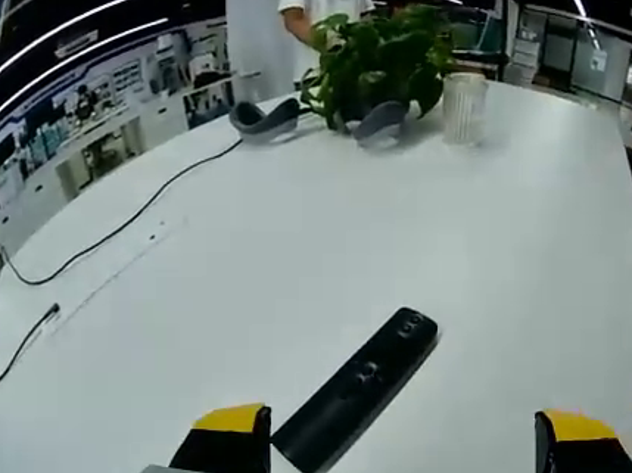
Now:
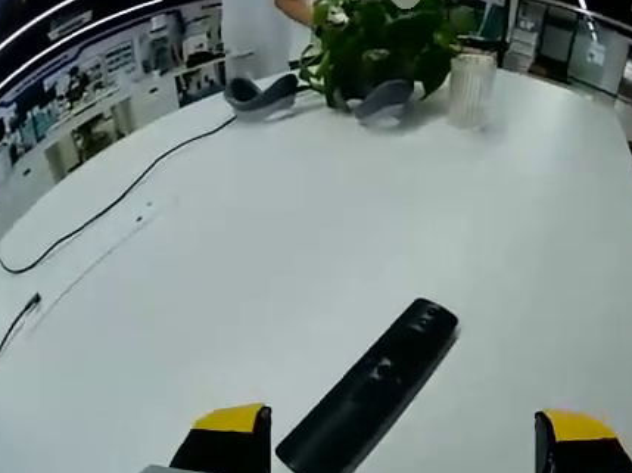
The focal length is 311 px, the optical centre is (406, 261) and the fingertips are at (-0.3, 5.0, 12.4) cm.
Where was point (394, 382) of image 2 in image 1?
[376, 381]
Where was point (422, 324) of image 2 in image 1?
[405, 331]
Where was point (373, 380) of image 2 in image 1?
[359, 380]
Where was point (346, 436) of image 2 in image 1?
[335, 428]
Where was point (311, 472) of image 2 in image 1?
[303, 459]
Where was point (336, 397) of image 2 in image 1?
[326, 393]
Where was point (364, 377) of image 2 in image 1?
[351, 377]
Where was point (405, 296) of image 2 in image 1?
[392, 305]
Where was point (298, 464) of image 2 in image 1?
[292, 453]
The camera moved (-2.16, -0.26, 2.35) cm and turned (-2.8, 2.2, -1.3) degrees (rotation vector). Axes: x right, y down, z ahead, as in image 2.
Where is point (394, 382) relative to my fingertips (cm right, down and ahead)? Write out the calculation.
Same point in image 1: (376, 381)
Lens distortion: small
Without the rotation = (376, 381) rotated by (2.8, -2.2, 1.3) degrees = (362, 364)
Parallax in x = 362 - 394 = -32 px
Pixels from centre = 362 - 406 = -44 px
Depth = (focal length * move right - pixels from centre * move ahead) / parallax = (311 * (-2.16) - (-44) * 2.35) / (-32) = (-671.76 - (-103.4)) / (-32) = -568.36 / (-32) = 17.8 cm
Right of the camera ≈ -0.7 cm
Down from the camera ≈ 7.3 cm
Offset = (right, down, depth) - fingertips = (-0.7, 7.3, 17.8) - (-0.3, 5.0, 12.4) = (-0.4, 2.3, 5.4) cm
Between the fingers? no
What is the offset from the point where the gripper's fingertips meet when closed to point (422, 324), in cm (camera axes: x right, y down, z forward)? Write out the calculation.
Same point in image 1: (405, 331)
Lens distortion: small
Without the rotation = (405, 331) rotated by (2.8, -2.2, 1.3) degrees = (392, 315)
Parallax in x = 392 - 422 = -30 px
Pixels from centre = 392 - 406 = -14 px
Depth = (focal length * move right - pixels from centre * move ahead) / parallax = (311 * (-2.16) - (-14) * 2.35) / (-30) = (-671.76 - (-32.9)) / (-30) = -638.86 / (-30) = 21.3 cm
Right of the camera = (x - centre x) * depth / focal length = (422 - 406) * 21.3 / 311 = 1.1 cm
Down from the camera = (y - centre y) * depth / focal length = (324 - 261) * 21.3 / 311 = 4.3 cm
Offset = (right, down, depth) - fingertips = (1.1, 4.3, 21.3) - (-0.3, 5.0, 12.4) = (1.4, -0.7, 8.9) cm
Between the fingers? no
